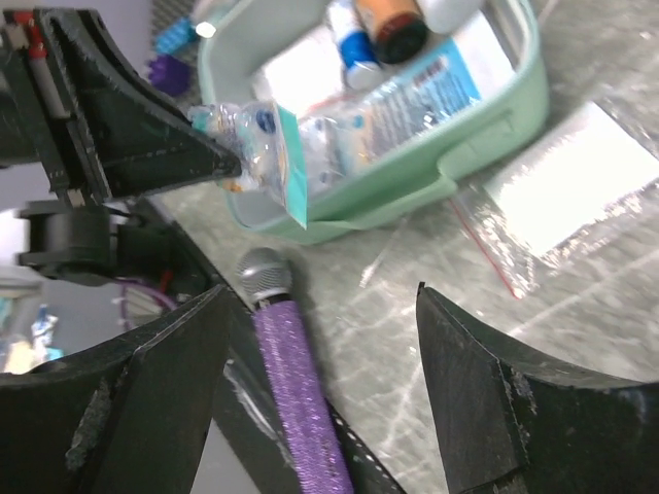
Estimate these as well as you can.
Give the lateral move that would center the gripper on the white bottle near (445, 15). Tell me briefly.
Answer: Probably 8.6 cm to the right.
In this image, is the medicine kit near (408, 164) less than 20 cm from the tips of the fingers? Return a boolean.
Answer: True
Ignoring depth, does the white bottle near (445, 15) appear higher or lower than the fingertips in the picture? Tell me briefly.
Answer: In the picture, the white bottle near (445, 15) appears higher than the fingertips.
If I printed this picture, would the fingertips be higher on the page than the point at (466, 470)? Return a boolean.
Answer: True.
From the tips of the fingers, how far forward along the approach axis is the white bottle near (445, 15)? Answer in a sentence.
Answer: That'd be 25.0 cm.
